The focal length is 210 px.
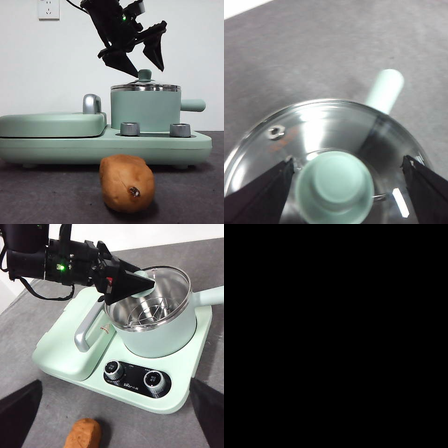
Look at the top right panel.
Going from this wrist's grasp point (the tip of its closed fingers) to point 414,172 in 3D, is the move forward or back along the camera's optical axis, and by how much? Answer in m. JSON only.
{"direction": "back", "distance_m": 0.023}

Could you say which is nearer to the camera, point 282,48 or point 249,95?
point 249,95

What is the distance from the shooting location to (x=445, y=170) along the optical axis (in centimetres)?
31.2

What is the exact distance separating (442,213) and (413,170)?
0.97 inches

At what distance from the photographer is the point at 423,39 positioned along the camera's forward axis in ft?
1.491

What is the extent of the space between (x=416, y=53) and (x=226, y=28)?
0.381 m

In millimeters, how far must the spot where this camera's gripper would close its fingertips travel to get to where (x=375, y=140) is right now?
59

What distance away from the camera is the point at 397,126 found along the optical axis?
0.176 m

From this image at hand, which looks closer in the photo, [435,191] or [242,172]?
[435,191]

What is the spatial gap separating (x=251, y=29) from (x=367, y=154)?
0.374 m

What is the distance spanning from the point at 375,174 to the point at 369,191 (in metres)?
0.043

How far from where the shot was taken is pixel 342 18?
46.8 centimetres

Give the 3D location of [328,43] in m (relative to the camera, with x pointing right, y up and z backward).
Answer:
(-0.015, 0.137, -0.427)

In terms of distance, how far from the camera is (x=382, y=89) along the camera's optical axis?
0.236 m

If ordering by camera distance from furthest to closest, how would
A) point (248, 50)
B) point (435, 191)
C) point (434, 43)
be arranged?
point (434, 43) > point (248, 50) > point (435, 191)

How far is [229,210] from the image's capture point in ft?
0.249

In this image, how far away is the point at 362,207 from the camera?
0.402ft

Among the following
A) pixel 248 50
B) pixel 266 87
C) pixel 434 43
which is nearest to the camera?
pixel 266 87

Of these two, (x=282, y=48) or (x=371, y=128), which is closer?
(x=371, y=128)

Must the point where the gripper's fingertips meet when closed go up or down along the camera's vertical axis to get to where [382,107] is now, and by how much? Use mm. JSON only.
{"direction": "up", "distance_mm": 35}

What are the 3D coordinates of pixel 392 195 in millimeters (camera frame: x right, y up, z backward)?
(43, -64, -160)

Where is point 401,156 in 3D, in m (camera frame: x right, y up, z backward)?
(0.053, -0.036, -0.167)

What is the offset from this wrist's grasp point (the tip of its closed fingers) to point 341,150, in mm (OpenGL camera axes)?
(-4, -3, -58)

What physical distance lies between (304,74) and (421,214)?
0.323 m

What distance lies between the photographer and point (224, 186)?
0.151 meters

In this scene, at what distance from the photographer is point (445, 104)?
373 mm

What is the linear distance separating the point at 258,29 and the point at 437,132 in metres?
0.388
